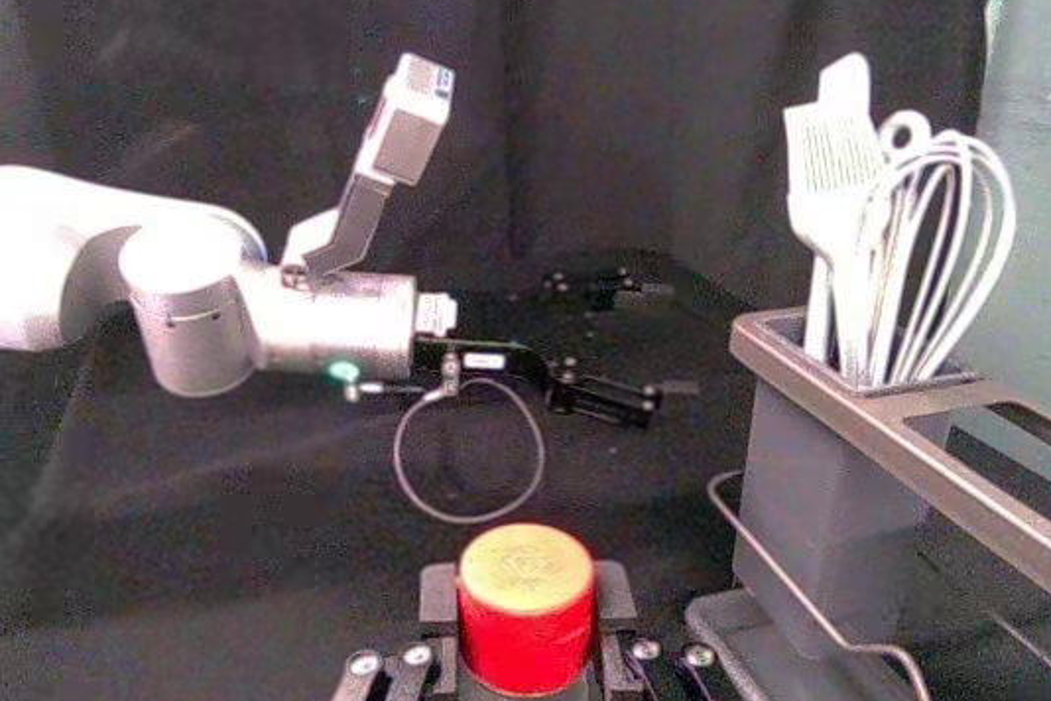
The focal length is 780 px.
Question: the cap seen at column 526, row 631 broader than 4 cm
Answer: No

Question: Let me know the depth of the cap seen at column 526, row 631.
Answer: 0.128 m

